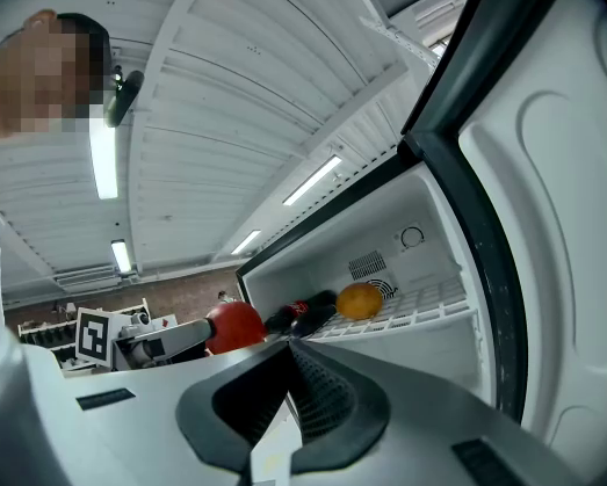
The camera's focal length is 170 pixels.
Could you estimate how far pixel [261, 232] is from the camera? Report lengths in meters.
around 4.06 metres
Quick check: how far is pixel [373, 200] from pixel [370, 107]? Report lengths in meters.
around 2.64 metres
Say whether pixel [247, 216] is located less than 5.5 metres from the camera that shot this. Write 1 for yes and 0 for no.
1
